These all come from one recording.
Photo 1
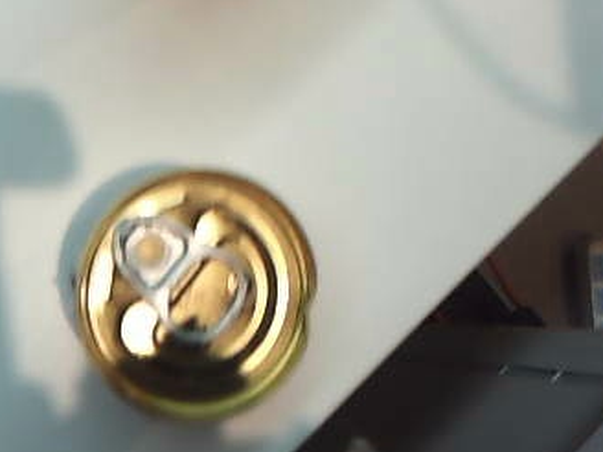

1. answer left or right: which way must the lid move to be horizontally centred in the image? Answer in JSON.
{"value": "right"}
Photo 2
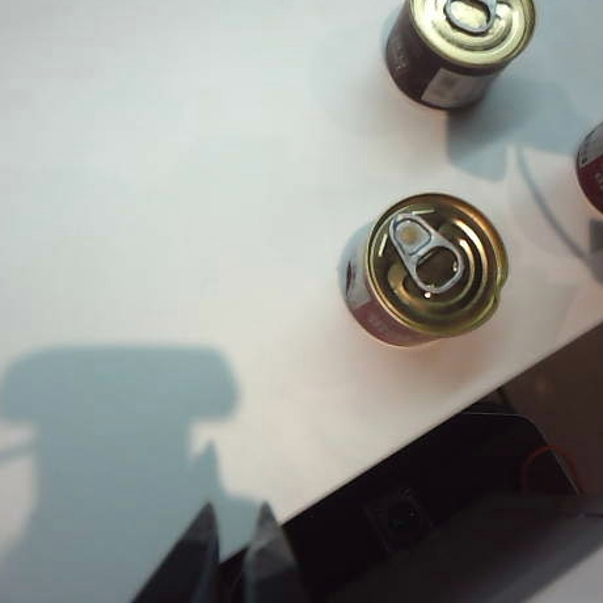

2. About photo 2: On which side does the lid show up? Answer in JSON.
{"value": "right"}
